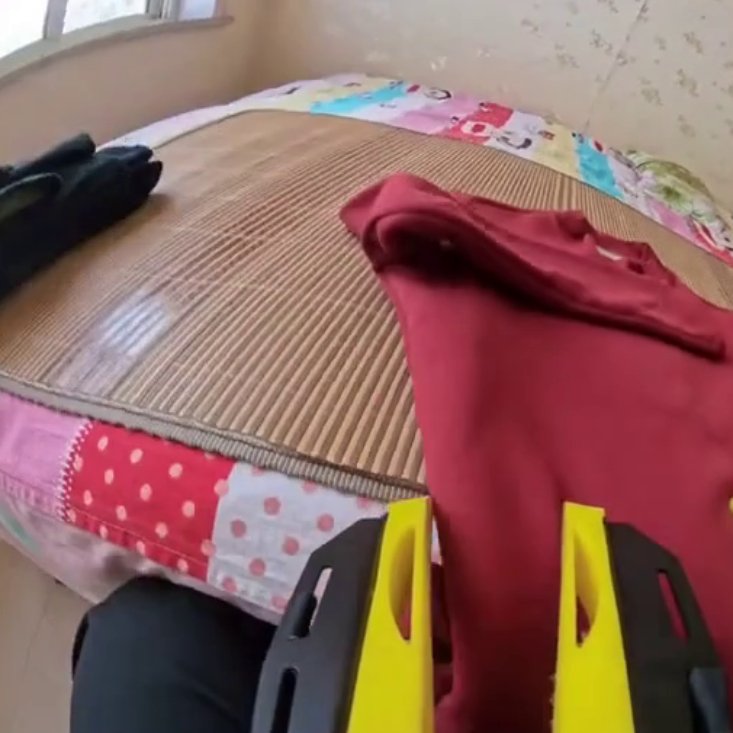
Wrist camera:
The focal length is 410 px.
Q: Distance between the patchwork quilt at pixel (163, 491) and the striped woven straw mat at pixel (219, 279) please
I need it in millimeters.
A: 194
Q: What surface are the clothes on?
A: A brown slatted mat on a bed
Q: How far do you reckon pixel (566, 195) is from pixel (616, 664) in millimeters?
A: 778
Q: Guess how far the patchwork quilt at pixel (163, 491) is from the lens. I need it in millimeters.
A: 203
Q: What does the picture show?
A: A red garment is spread on a bed covered with a slatted mat and colourful patchwork bedding, with dark fabric at the left and yellow and black gripper jaws in front.
